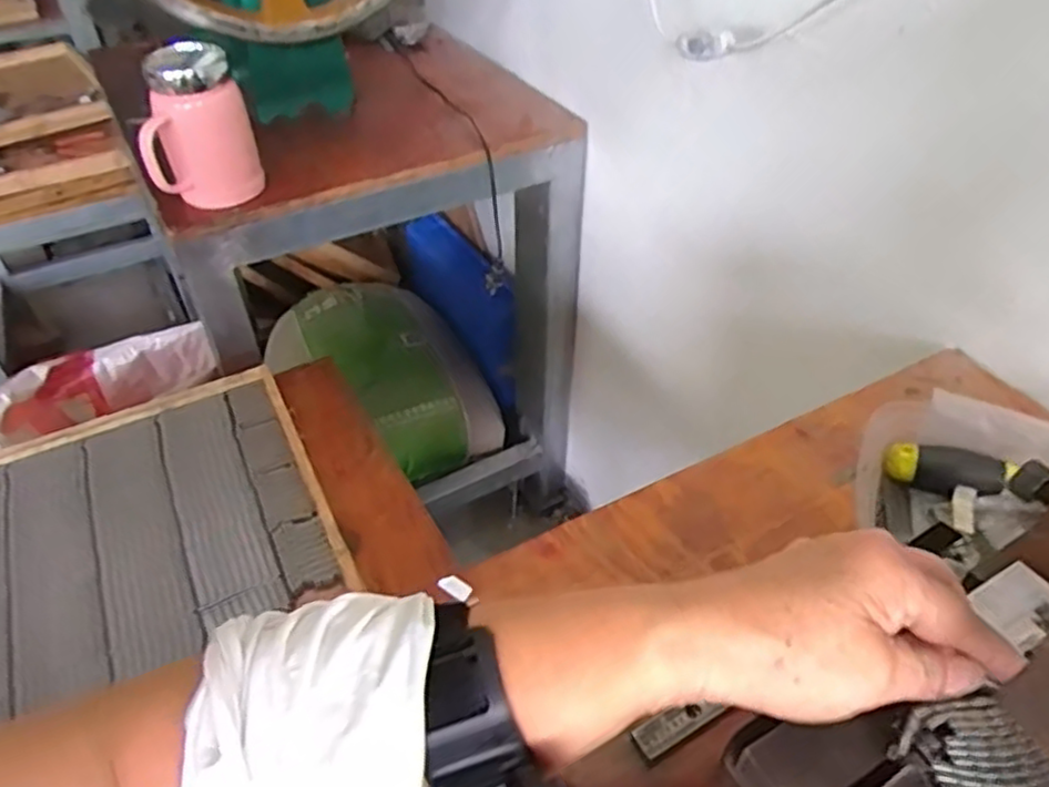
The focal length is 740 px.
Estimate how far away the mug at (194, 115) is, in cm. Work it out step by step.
Opposite edges: (173, 42), (221, 209)
Real size ≈ 17.5 cm
Size in pixels = √((221 - 173)² + (209 - 42)²) = 174 px
Distance = focal length × real size / size in pixels = 740 × 17.5 / 174 = 74.4 cm
